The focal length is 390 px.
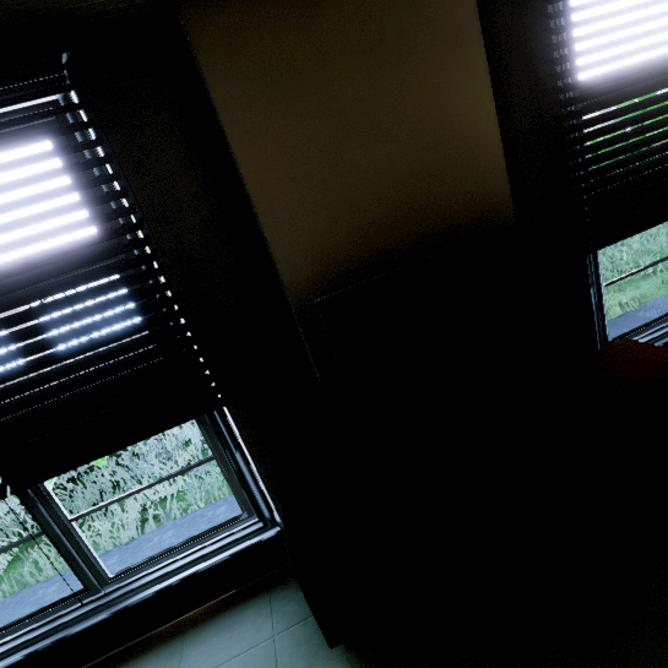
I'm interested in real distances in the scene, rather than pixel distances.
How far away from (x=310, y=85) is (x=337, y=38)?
23 cm

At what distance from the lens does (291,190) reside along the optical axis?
1.83 metres

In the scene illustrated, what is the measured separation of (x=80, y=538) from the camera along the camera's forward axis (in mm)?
2092

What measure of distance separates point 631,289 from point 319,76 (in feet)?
16.4

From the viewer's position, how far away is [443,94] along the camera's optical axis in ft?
6.20

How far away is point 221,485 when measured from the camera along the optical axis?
159 inches

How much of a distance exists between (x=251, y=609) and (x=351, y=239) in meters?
2.08

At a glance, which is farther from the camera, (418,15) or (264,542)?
(264,542)

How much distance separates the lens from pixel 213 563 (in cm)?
223

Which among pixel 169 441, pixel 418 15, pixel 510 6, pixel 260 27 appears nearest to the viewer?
pixel 260 27

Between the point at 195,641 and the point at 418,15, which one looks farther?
the point at 195,641

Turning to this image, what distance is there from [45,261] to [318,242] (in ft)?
3.92

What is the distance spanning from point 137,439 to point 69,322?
2.04ft

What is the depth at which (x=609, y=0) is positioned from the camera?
6.64 ft

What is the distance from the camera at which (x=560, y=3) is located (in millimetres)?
2005

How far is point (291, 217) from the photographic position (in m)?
1.85

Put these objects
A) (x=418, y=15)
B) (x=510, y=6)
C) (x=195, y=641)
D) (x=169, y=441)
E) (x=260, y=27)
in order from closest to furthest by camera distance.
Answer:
(x=260, y=27), (x=418, y=15), (x=510, y=6), (x=195, y=641), (x=169, y=441)

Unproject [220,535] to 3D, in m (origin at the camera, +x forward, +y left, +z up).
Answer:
(2.27, 0.65, -1.15)

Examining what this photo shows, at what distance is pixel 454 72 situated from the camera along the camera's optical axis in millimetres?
1879

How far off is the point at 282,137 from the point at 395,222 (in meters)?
0.65

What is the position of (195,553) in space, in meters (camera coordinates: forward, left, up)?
(2.23, 0.77, -1.23)

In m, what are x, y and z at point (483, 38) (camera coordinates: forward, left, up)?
(1.97, -0.76, 1.50)

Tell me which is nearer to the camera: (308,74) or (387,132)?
(308,74)
